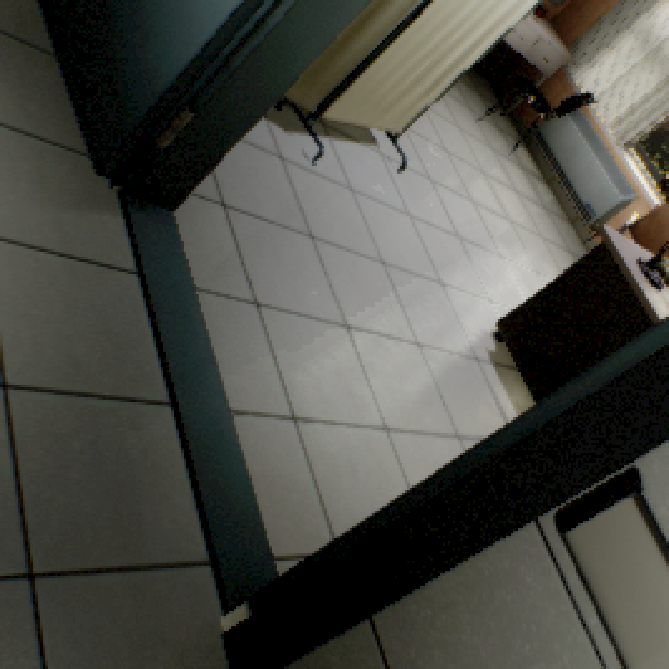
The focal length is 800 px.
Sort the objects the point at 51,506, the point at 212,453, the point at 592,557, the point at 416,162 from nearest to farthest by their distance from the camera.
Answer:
the point at 592,557 < the point at 51,506 < the point at 212,453 < the point at 416,162

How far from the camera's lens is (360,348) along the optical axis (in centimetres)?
342

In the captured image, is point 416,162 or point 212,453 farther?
point 416,162

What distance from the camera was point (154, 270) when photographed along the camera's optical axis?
275 cm

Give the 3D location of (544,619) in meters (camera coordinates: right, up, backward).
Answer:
(0.42, -0.56, -1.55)

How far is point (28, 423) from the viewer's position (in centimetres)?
212

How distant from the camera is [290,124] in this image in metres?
4.22

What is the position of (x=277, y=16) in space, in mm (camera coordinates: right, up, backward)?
(-157, 963, -2452)

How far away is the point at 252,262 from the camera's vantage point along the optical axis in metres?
3.23

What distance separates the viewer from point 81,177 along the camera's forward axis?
2.82m

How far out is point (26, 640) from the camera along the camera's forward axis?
5.94 feet

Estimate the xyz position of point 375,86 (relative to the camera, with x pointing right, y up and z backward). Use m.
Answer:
(0.24, 1.29, -4.15)

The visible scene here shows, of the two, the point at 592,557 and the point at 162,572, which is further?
the point at 162,572

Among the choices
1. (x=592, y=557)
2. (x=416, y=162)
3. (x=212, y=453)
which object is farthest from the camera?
(x=416, y=162)

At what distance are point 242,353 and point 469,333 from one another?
5.73ft

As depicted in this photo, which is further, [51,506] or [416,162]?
[416,162]

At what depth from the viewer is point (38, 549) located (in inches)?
76.7

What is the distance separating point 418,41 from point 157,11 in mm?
1661

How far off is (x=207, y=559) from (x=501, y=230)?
400 centimetres

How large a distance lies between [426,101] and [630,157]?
10.7 ft

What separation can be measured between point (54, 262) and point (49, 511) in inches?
32.1

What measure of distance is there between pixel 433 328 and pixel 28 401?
88.6 inches

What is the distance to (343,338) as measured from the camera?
337cm
